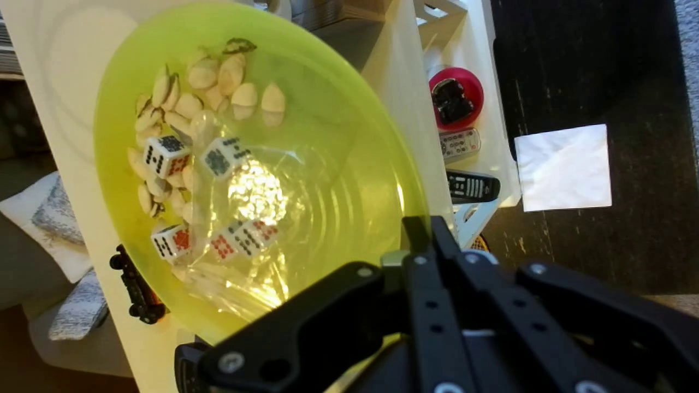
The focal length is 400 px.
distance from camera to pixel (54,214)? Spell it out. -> Sixty-three inches
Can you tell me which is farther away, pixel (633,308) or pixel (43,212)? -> Pixel (43,212)
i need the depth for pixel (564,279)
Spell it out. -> Five inches
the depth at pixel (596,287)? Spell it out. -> Four inches
